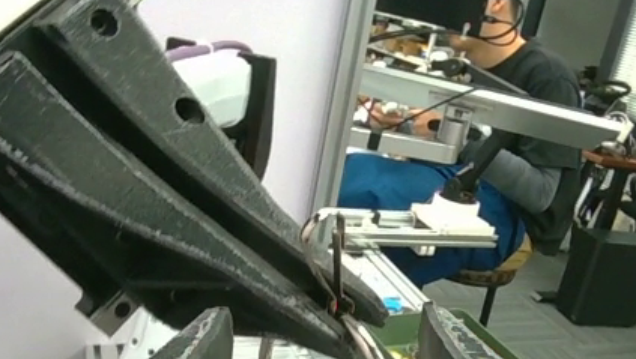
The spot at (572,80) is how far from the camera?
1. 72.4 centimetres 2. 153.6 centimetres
2. 153.6 centimetres
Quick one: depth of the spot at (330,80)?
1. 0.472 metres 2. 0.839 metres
2. 0.839 metres
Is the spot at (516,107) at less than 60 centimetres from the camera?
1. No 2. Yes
1. No
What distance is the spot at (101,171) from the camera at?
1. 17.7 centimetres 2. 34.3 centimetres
1. 17.7 centimetres
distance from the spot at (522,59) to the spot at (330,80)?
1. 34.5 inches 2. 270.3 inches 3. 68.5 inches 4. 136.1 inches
1. 34.5 inches
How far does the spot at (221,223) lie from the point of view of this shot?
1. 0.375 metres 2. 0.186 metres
2. 0.186 metres
